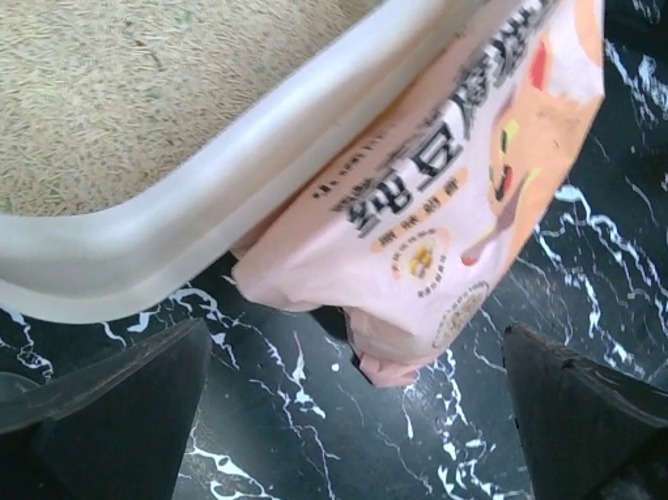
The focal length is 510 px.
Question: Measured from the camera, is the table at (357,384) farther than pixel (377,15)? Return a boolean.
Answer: true

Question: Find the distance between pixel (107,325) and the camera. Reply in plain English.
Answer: The estimated depth of pixel (107,325) from the camera is 0.328 meters.

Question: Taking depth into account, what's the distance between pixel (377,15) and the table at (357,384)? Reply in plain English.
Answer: Taking depth into account, pixel (377,15) and the table at (357,384) are 0.240 meters apart.

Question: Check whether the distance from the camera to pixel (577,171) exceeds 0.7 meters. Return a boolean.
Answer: false

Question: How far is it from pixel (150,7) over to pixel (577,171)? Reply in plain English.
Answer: The real-world distance between pixel (150,7) and pixel (577,171) is approximately 0.336 meters.

